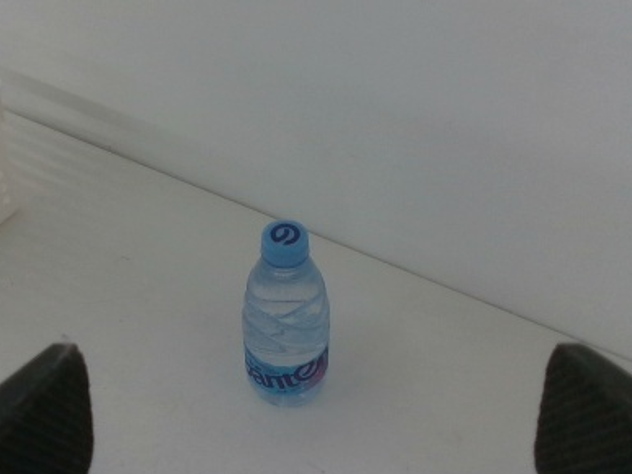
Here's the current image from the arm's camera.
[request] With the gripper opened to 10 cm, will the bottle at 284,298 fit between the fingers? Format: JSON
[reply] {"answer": true}
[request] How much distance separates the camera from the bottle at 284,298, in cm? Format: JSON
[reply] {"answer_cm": 49.8}
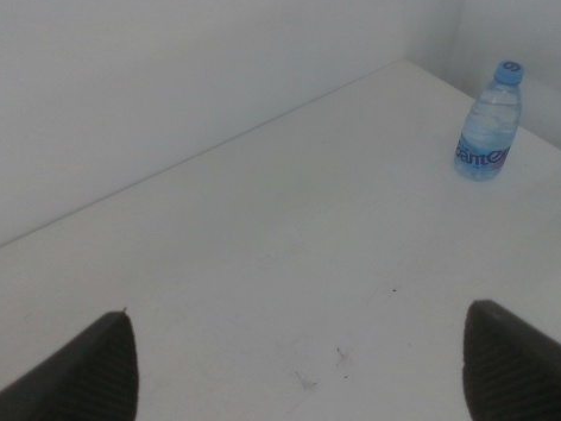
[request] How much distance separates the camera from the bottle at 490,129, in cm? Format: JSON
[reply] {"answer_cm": 66.9}
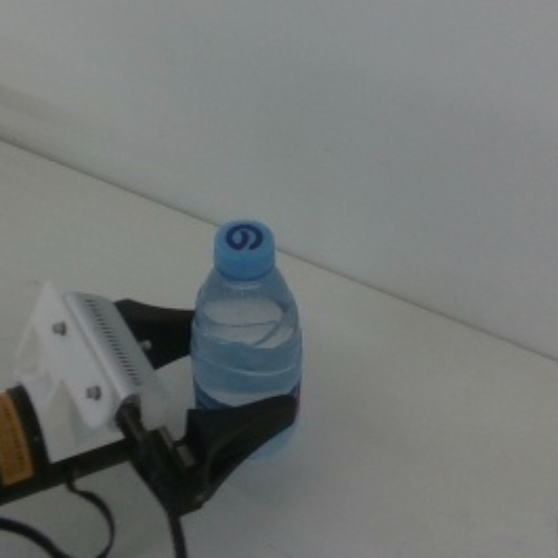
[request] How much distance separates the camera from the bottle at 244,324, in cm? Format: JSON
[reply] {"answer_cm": 49.2}
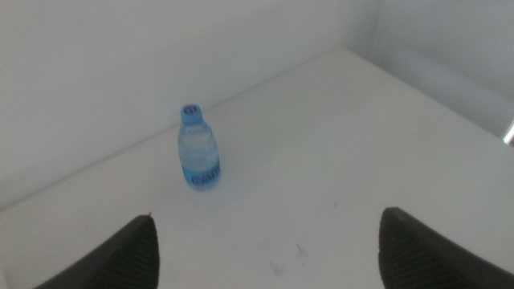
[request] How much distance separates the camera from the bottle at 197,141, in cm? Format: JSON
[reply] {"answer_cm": 56.9}
